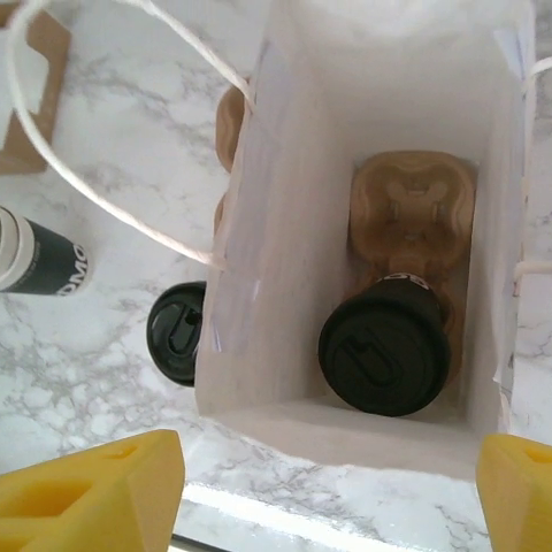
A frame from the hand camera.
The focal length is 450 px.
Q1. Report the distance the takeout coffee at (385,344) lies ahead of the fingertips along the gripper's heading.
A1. 17.8 centimetres in the pointing direction.

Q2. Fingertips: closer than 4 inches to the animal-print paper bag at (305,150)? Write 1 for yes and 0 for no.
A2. 0

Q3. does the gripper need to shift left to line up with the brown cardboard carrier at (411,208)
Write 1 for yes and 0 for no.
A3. 0

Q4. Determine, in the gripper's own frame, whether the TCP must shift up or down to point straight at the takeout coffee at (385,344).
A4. In the gripper's frame, the vertical direction toward the takeout coffee at (385,344) is down.

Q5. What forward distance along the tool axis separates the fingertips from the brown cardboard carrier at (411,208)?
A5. That'd be 34.4 centimetres.

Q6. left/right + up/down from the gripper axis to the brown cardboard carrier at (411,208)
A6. Move the gripper 7.4 centimetres to the right and 4.4 centimetres down.

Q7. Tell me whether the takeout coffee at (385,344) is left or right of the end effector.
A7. The takeout coffee at (385,344)? right.

